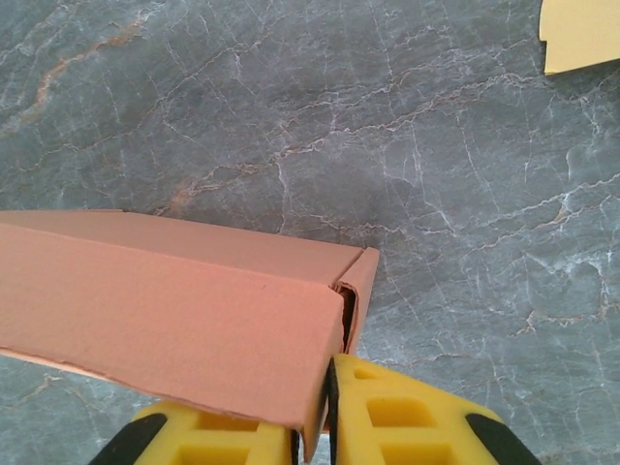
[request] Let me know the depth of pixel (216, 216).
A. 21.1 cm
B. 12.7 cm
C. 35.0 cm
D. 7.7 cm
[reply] A
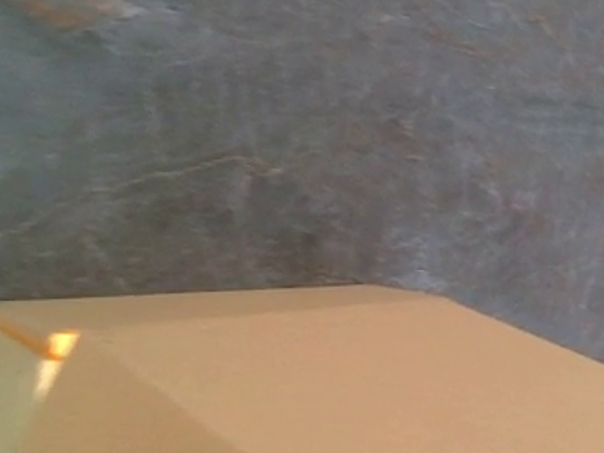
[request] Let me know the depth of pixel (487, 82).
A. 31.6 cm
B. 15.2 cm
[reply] A
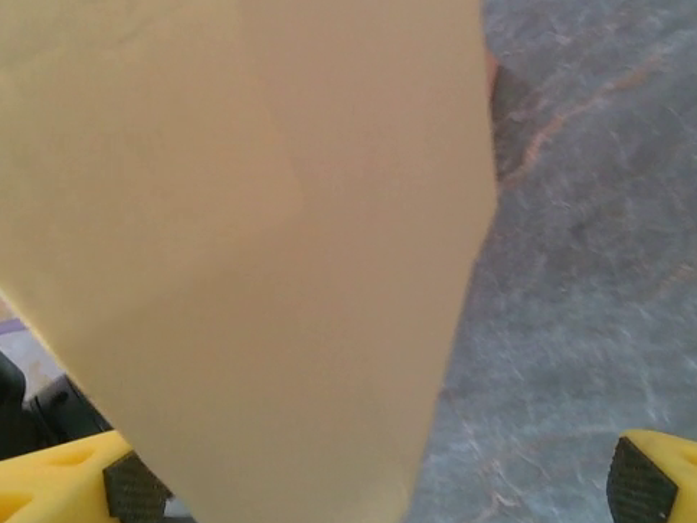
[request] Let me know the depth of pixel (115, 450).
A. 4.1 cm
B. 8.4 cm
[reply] B
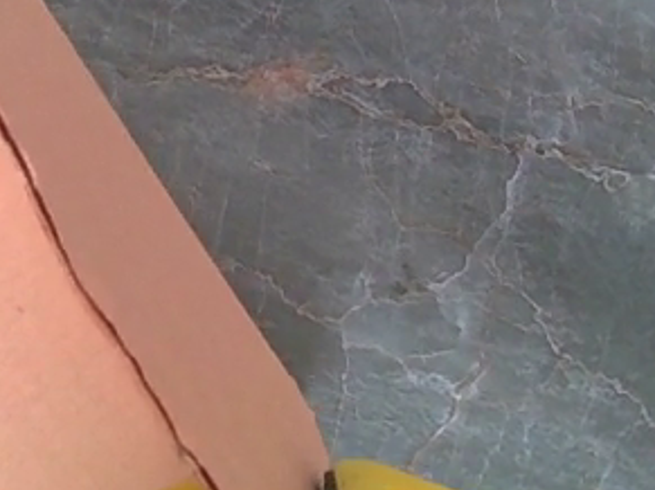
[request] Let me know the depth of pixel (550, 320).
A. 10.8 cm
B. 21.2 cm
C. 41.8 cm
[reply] B
